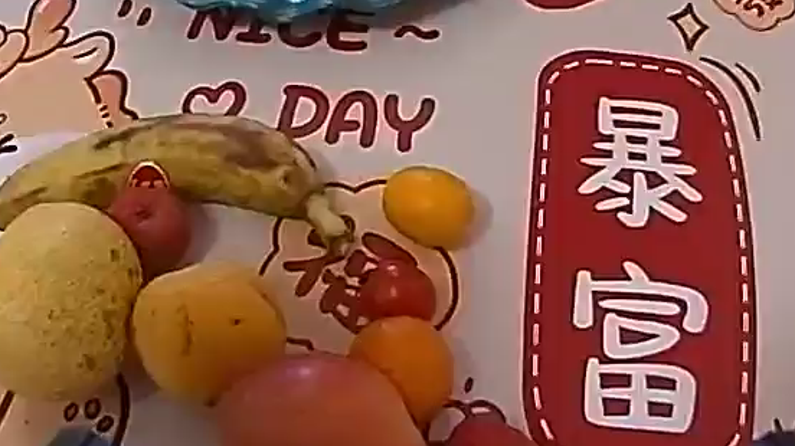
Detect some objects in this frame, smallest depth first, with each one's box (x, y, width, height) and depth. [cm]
- small orange fruit: [350, 317, 105, 107], 29.5 cm
- small red fruit: [354, 259, 84, 62], 32.4 cm
- small red fruit: [105, 164, 88, 115], 33.3 cm
- small orange fruit: [382, 167, 93, 82], 34.0 cm

